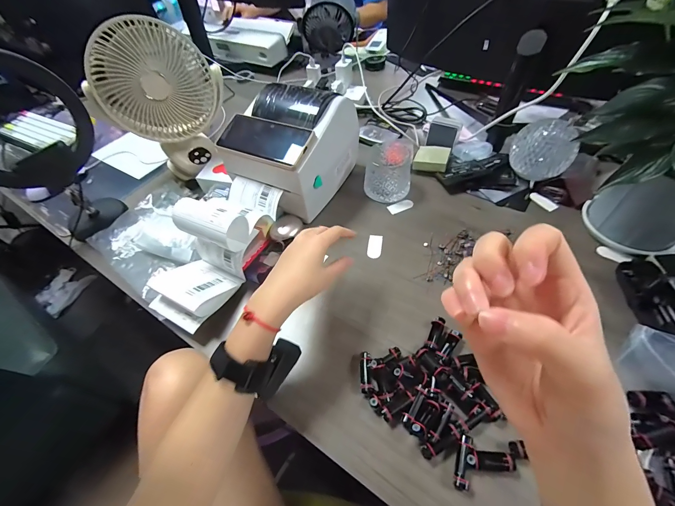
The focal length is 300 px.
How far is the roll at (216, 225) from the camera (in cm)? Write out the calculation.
Edges: (174, 205), (251, 238)
Actual size ≈ 12.5 cm
Size in pixels = √((251 − 174)² + (238 − 205)²) = 84 px
Depth = focal length × actual size ÷ size in pixels = 300 × 12.5 ÷ 84 = 44.6 cm
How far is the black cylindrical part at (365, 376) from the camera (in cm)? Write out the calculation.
Edges: (365, 351), (365, 395)
Actual size ≈ 5.6 cm
Size in pixels = 395 − 351 = 44 px
Depth = focal length × actual size ÷ size in pixels = 300 × 5.6 ÷ 44 = 38.2 cm
